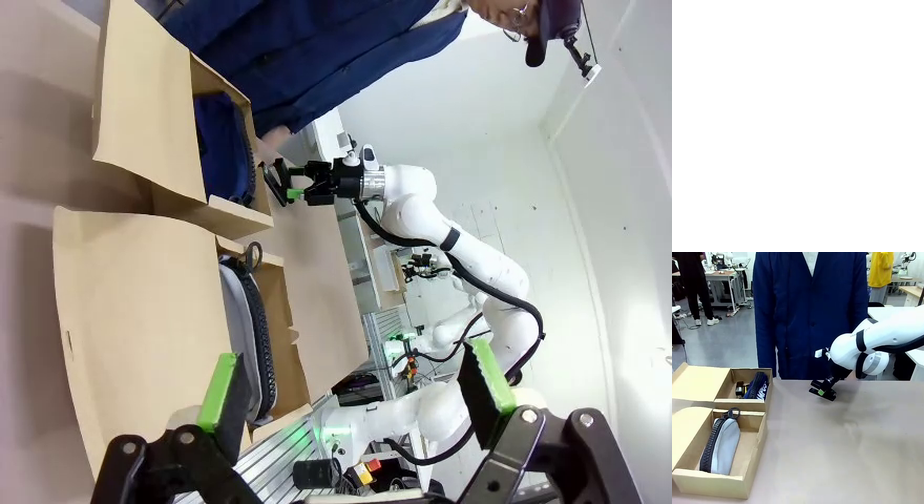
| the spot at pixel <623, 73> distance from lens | 204 centimeters |
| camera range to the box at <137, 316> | 29 centimeters |
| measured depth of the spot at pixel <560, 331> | 314 centimeters |
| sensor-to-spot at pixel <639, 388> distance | 244 centimeters |
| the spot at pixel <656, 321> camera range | 221 centimeters |
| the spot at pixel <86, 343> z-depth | 24 centimeters |
